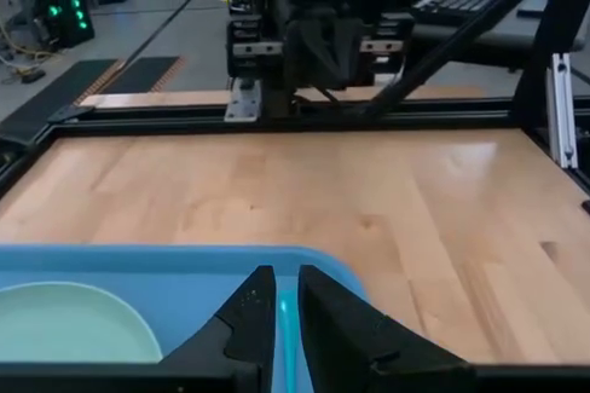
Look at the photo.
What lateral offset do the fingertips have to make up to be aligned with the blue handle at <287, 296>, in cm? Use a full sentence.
Measured left/right from the fingertips, the blue handle at <287, 296> sits 2.4 centimetres right.
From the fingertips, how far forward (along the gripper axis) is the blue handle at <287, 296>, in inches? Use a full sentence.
For the fingertips to be even with the blue handle at <287, 296>, the arm must advance 8.4 inches.
